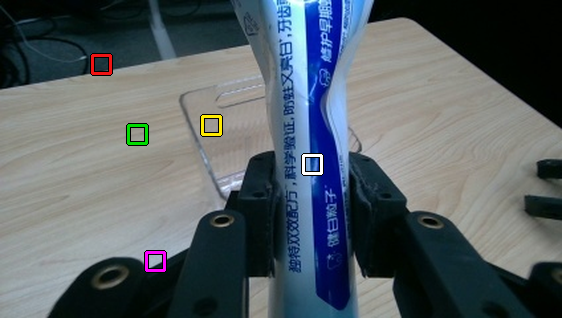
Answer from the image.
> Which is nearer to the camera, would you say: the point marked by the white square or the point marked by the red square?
The point marked by the white square.
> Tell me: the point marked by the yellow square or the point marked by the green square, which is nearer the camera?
The point marked by the yellow square.
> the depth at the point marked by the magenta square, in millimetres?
~246 mm.
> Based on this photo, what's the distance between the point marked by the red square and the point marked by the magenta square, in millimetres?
~1425 mm.
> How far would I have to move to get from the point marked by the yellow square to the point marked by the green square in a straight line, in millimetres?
~124 mm.
